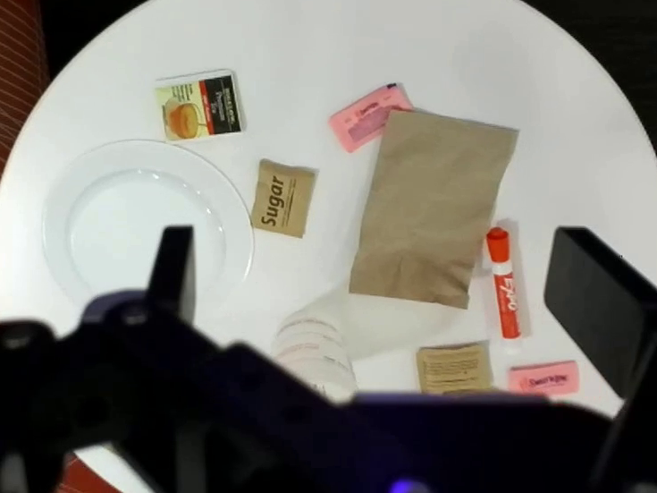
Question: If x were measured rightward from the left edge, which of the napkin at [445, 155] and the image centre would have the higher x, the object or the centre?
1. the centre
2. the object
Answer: 2

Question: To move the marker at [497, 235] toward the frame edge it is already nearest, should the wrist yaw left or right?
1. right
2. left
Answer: 2

